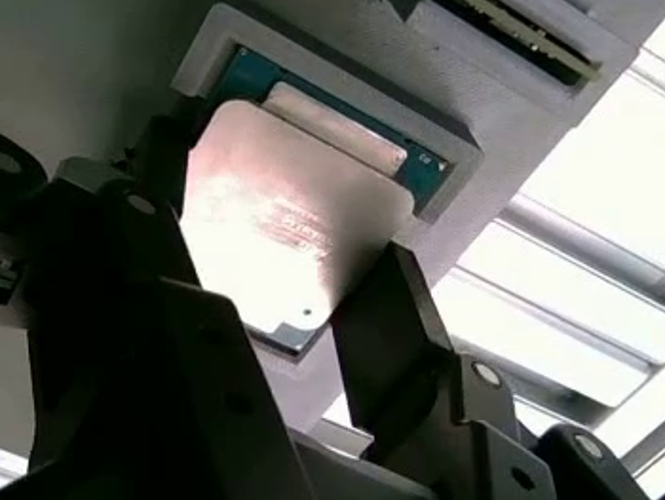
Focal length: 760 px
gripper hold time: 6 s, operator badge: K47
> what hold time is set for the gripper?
6 s
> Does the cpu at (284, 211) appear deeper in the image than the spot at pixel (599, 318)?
No.
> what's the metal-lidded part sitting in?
It's sitting in a raised grey frame on a plain grey fixture.
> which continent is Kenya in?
Kenya is in Africa.
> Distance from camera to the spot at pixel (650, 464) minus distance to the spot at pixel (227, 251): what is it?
About 0.079 m.
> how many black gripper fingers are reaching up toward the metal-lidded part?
Two
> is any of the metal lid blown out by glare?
Yes, the lower left part of the lid is washed out by a bright reflection.
